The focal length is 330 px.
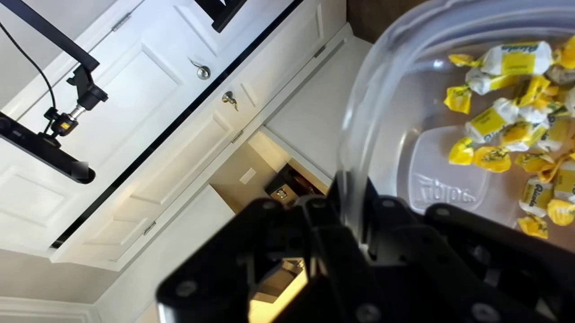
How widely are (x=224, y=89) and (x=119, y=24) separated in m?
0.528

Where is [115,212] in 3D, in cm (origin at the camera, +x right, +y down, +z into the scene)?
(-87.7, 25.2, 165.9)

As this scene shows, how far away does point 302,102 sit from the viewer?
206.3cm

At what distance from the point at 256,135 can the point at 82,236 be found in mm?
1062

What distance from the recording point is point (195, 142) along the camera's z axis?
173.2 centimetres

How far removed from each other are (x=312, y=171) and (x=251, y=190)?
1.986 feet

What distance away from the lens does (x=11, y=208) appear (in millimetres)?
1365

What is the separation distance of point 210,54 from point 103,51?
44.6cm

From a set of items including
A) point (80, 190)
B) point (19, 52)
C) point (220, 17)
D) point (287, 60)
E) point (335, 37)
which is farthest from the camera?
point (335, 37)

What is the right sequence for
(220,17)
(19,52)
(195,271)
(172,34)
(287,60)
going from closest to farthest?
(195,271)
(220,17)
(19,52)
(172,34)
(287,60)

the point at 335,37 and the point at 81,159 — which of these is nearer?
the point at 81,159

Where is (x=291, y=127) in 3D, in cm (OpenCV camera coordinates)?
(1.0, -21.4, 202.6)

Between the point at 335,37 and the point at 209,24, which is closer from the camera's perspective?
the point at 209,24

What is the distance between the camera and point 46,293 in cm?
180.8

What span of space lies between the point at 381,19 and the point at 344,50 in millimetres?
332

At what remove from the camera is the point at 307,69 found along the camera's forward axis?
2.050 metres

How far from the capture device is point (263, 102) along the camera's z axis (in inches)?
76.34

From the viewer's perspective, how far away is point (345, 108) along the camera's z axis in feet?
6.494

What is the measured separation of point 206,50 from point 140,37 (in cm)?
29.1

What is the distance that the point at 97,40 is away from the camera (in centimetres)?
122.3

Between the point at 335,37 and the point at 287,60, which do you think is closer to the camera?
the point at 287,60

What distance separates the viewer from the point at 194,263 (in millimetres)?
96

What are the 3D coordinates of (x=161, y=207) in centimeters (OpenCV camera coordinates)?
(-73.1, 25.8, 188.1)
